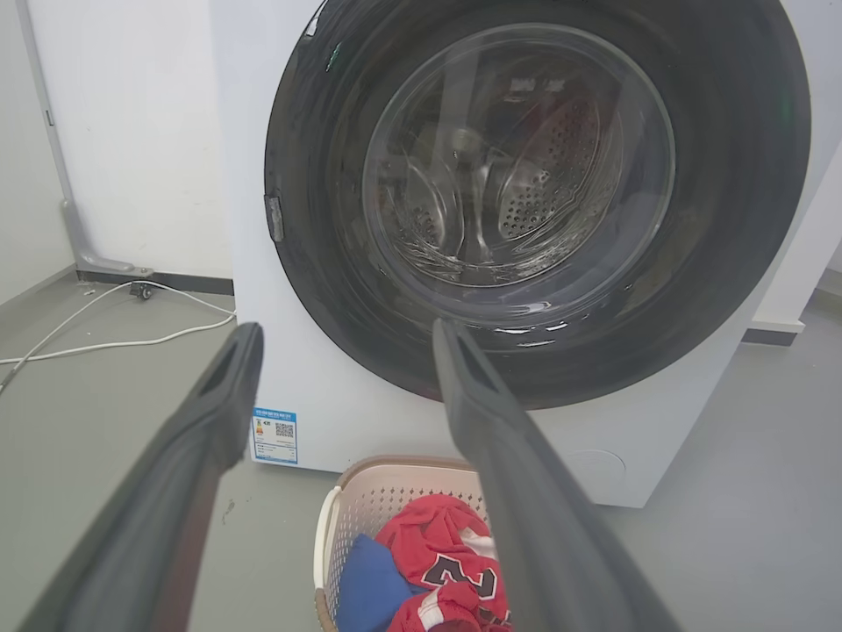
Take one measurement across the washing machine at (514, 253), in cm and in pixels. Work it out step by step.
Physical span ~ 55.1 cm
Edge pixels: (233, 253), (781, 253)
Apparent span = 781 - 233 = 548 px
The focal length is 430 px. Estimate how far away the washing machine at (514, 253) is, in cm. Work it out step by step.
Distance from the camera = focal length * physical span / apparent span = 430 * 55.1 / 548 = 43.2 cm
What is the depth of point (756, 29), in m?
0.309
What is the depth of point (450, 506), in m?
0.556
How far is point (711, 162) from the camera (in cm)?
36.9
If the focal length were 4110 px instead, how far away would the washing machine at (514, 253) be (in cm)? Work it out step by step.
Distance from the camera = focal length * physical span / apparent span = 4110 * 55.1 / 548 = 413.2 cm
